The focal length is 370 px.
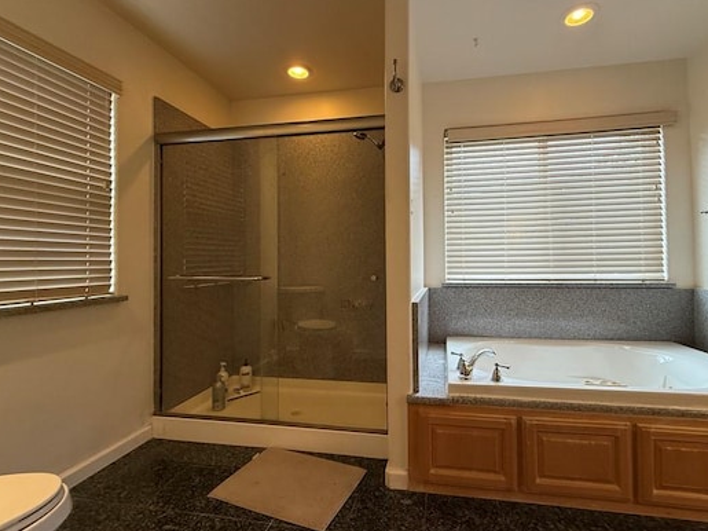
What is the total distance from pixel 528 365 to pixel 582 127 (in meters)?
1.65

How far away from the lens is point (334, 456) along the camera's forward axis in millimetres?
2121

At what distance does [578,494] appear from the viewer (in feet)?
5.15

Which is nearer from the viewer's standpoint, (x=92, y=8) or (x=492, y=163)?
(x=92, y=8)

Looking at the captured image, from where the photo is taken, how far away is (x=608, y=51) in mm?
2188

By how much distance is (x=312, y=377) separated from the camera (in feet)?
9.08

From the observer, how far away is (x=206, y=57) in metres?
2.50

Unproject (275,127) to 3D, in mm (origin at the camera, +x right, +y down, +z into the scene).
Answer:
(-474, -864, 2302)

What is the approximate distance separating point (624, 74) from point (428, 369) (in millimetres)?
2373

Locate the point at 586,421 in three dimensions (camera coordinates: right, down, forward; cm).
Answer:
(103, 69, 156)

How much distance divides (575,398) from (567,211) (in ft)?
4.58

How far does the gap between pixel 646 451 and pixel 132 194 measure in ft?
9.56

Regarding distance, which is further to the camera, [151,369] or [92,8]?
[151,369]

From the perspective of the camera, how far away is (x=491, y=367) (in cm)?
219

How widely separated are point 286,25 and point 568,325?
2.62 m

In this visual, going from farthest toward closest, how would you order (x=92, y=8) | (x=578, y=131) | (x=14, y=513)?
(x=578, y=131) > (x=92, y=8) > (x=14, y=513)

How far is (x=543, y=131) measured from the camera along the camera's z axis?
244 centimetres

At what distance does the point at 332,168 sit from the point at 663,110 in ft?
7.46

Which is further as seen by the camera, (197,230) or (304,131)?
(197,230)

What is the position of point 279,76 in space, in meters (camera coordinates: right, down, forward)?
(-0.54, -1.42, 2.75)

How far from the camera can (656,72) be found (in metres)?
2.25

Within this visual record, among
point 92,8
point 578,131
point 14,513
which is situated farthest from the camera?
point 578,131

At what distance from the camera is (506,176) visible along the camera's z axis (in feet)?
8.39
